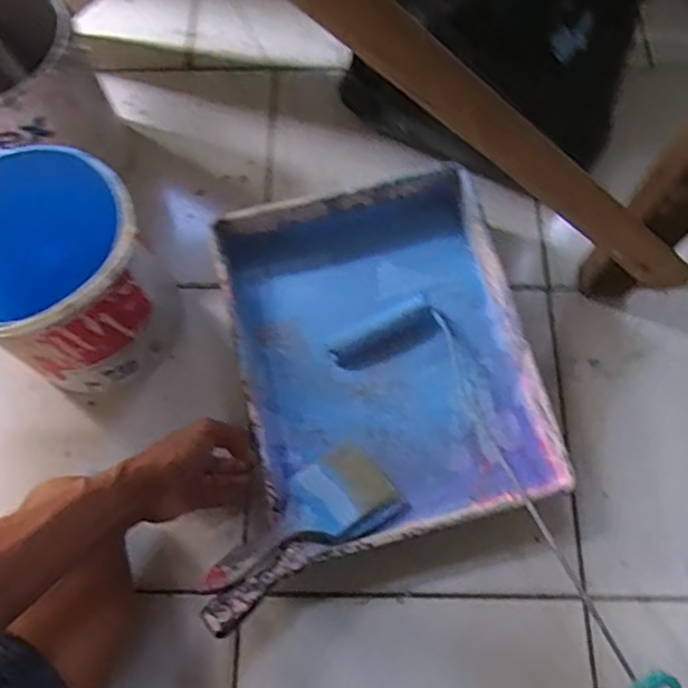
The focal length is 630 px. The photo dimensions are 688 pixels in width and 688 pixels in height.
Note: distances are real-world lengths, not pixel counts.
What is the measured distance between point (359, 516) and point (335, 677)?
0.149 meters

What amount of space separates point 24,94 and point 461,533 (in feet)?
1.889

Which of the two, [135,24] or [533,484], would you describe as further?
[135,24]

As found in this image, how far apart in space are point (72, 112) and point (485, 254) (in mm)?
445

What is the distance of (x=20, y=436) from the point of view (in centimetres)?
64.5

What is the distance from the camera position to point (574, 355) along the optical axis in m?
0.660

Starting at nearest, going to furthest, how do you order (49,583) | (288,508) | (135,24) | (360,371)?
(49,583) < (288,508) < (360,371) < (135,24)

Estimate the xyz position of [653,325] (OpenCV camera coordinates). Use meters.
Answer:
(0.334, -0.020, 0.675)

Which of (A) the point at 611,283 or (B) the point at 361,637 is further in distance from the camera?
(A) the point at 611,283

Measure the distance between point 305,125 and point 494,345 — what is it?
36.9 cm

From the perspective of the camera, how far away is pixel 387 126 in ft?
2.429

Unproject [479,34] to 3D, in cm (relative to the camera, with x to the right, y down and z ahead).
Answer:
(12.9, -29.5, 59.5)

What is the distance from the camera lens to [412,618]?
586mm

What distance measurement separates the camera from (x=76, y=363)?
58.1 centimetres

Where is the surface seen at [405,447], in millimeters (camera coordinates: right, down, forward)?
(61, 101, 614)

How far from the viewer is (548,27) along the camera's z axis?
61.8 cm

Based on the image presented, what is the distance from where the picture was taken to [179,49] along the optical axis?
31.85 inches

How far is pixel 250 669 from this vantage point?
56.5cm

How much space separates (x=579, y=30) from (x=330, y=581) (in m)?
0.594

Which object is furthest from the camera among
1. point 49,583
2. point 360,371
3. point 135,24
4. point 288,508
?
point 135,24

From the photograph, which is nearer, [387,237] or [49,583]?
[49,583]

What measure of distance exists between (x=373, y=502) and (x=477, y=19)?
45.9cm

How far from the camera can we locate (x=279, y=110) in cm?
79.3
